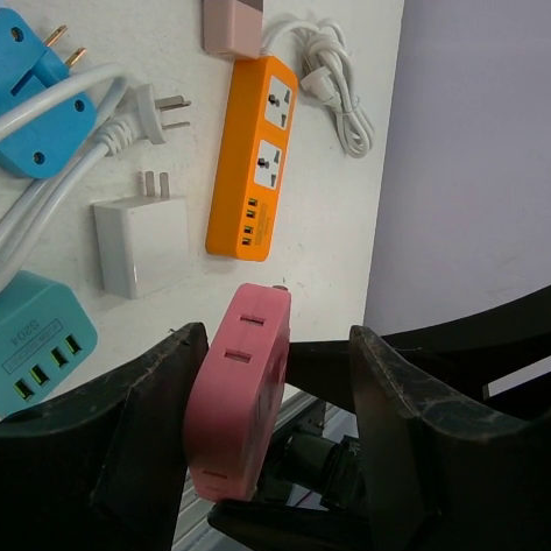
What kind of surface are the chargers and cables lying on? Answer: A flat white tabletop
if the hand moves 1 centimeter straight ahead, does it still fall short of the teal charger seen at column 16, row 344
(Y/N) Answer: Y
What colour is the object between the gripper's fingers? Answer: Pink
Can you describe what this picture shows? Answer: A black gripper holds a pink plug adapter near a white surface with power strips, chargers and white cables on it.
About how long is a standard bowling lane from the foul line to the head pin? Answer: About 18 metres (60 feet)
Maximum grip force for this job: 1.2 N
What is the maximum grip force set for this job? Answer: 1.2 N
